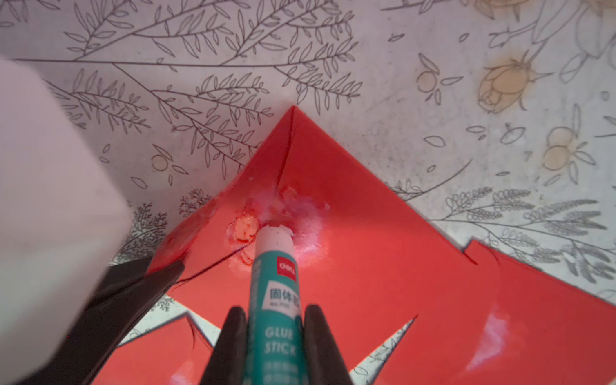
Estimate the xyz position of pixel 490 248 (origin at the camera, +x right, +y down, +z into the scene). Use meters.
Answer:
(0.089, 0.025, 0.152)

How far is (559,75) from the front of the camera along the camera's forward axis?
123mm

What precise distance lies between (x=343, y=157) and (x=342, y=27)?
4.8 centimetres

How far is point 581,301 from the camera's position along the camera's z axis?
0.170m

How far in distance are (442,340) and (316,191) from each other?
0.109 meters

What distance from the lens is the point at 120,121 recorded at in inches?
3.87

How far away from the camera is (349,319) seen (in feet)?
0.497

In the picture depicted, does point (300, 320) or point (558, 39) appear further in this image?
point (558, 39)

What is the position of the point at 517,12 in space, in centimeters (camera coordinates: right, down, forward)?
(8.0, -6.5, 11.1)

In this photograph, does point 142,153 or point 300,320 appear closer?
point 300,320

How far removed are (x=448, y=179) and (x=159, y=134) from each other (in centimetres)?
12.8

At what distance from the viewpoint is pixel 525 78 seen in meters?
0.121

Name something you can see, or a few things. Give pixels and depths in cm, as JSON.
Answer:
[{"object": "glue stick", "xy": [273, 267], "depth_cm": 9.3}, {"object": "envelope", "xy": [353, 199], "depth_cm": 13.0}]

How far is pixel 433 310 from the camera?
0.159 meters

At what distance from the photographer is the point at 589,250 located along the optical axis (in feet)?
0.530

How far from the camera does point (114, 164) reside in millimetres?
104

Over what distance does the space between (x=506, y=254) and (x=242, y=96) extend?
5.84 inches

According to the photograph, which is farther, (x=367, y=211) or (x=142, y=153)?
(x=367, y=211)
